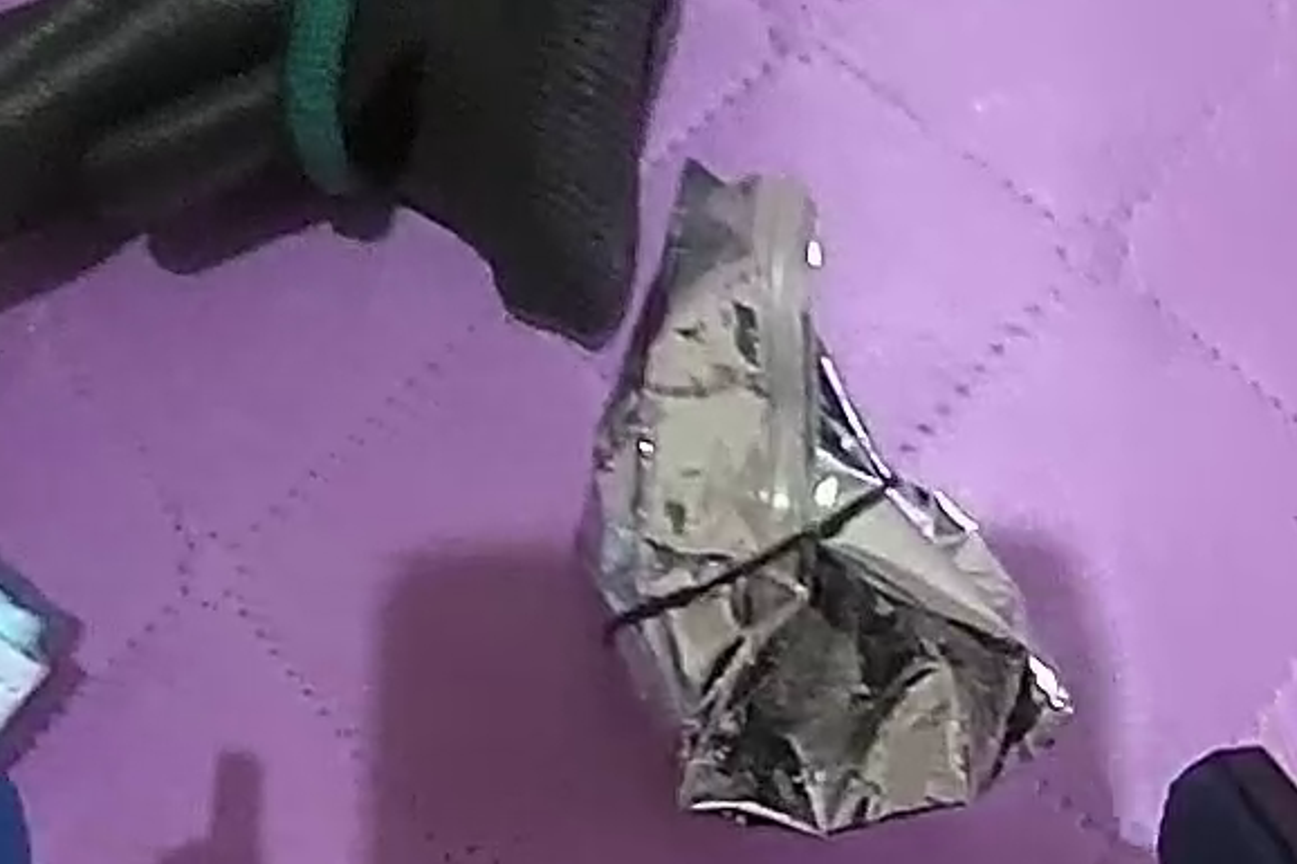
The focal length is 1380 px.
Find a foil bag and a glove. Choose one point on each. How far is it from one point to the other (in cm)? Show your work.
Foil bag: at (811, 582), depth ≈ 14.7 cm
Glove: at (272, 88), depth ≈ 17.7 cm
Offset in the image plane ≈ 8.9 cm
Depth offset = 17.7 − 14.7 = 3.0 cm
Total distance = √(offset in the image plane² + depth offset²) = √(8.9² + 3.0²) = 9.4 cm
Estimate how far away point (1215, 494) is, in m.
0.173
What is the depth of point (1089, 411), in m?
0.181
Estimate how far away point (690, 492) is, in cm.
15.2
